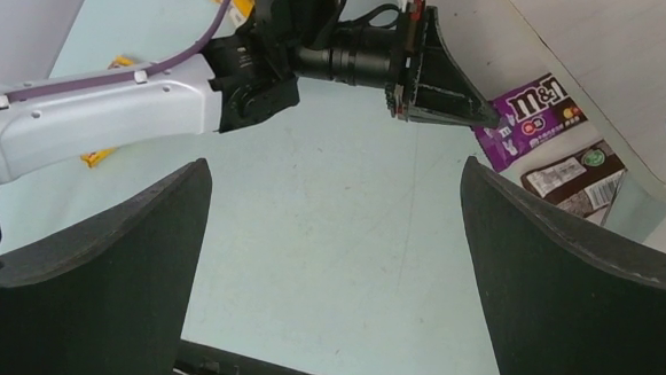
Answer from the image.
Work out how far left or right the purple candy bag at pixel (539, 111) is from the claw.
7.2 in right
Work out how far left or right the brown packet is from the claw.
8.0 in right
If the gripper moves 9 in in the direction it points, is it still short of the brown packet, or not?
No
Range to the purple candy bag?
17.6 in
